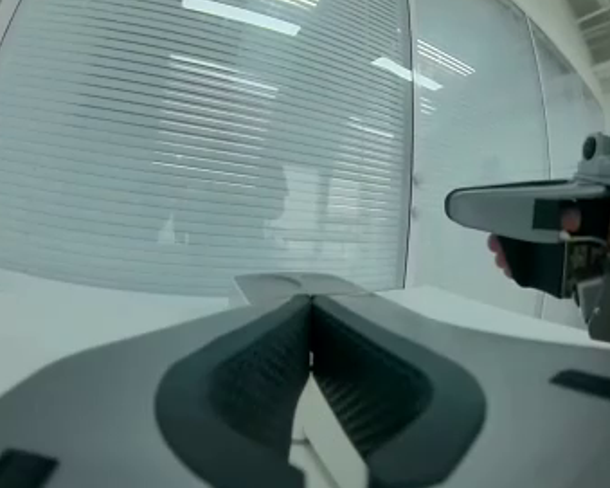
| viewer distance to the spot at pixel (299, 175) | 0.604 metres |
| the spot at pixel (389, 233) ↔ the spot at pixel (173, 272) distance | 0.534 metres |
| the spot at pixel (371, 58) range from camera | 0.617 metres |
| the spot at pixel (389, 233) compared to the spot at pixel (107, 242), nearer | the spot at pixel (107, 242) |
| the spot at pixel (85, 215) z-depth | 0.457 metres |
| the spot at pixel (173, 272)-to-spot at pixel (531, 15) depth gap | 0.419 metres |
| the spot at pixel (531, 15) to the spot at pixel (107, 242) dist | 2.290 metres |
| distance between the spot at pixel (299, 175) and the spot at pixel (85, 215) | 0.461 metres |
